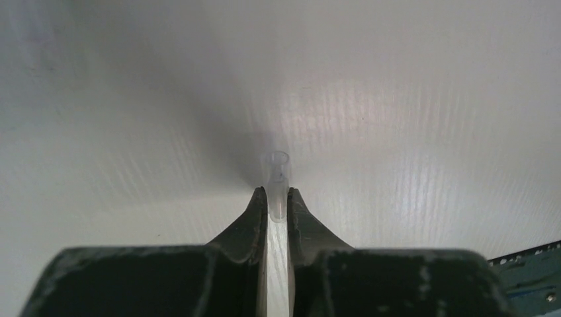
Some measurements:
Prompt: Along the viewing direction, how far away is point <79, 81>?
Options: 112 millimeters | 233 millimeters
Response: 112 millimeters

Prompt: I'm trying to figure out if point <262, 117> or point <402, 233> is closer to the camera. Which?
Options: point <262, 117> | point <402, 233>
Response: point <262, 117>

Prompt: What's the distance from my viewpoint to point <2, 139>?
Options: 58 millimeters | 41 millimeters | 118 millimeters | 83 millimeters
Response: 118 millimeters

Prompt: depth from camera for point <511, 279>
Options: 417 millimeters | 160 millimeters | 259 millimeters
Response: 259 millimeters

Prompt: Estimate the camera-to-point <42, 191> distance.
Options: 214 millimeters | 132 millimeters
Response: 132 millimeters

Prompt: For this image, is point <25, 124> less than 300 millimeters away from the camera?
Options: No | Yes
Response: Yes

